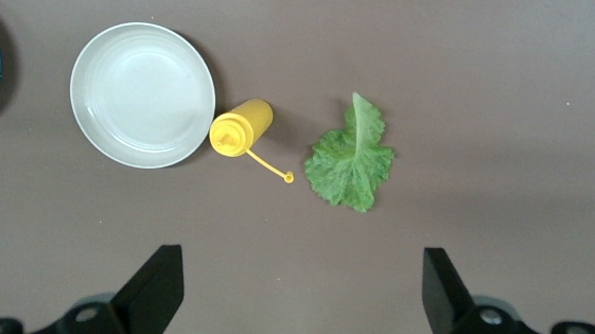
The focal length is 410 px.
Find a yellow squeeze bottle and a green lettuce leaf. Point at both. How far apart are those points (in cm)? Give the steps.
Yellow squeeze bottle: at (238, 127), depth ≈ 42.5 cm
Green lettuce leaf: at (348, 164), depth ≈ 56.2 cm
Difference across the image ≈ 13.2 cm
Depth difference = 56.2 - 42.5 = 13.7 cm
Distance = √(difference across the image² + depth difference²) = √(13.2² + 13.7²) = 19.0 cm
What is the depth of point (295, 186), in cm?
59.1
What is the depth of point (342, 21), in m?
0.55
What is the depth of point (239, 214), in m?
0.60
